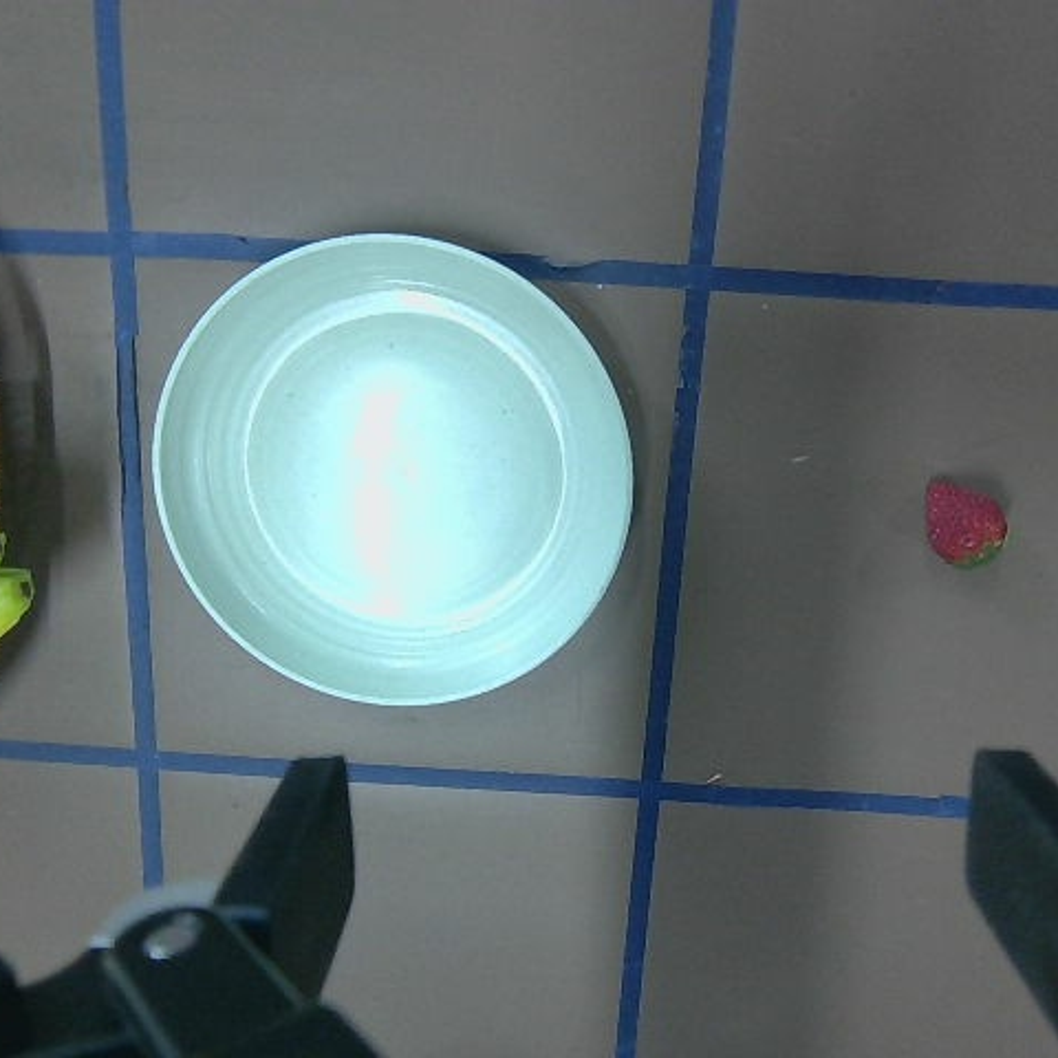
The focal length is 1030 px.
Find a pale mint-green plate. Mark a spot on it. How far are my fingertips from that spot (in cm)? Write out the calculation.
Where the fingertips would meet: pixel (657, 776), depth ≈ 15.9 cm
Pale mint-green plate: pixel (393, 457), depth ≈ 43.5 cm
Ahead = object depth − fingertip depth = 43.5 − 15.9 = 27.6 cm
Right of the fingertips ≈ -9.2 cm
Down from the fingertips ≈ -6.8 cm
Distance = √(ahead² + right² + down²) = √(27.6² + (-9.2)² + (-6.8)²) = 29.9 cm
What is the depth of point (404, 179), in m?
0.412
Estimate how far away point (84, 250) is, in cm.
42.1
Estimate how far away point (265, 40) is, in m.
0.400
